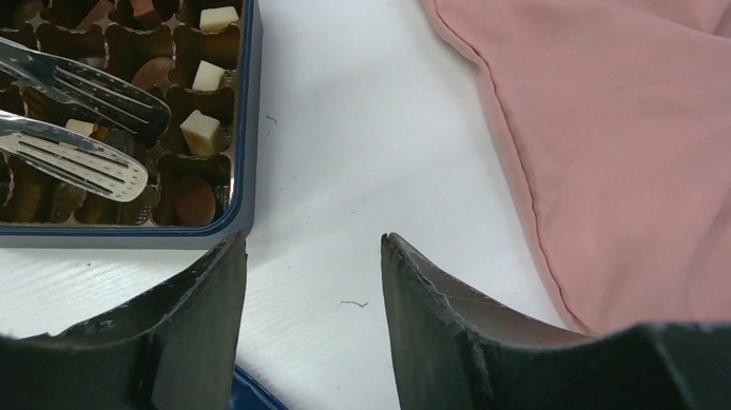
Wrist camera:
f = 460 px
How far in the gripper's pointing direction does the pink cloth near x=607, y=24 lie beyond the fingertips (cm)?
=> 19.4cm
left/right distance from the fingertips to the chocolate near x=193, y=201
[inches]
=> Left 2.9in
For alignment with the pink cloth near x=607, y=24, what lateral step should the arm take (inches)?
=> Right 7.6in
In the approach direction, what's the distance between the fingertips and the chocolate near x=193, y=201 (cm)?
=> 8.7cm
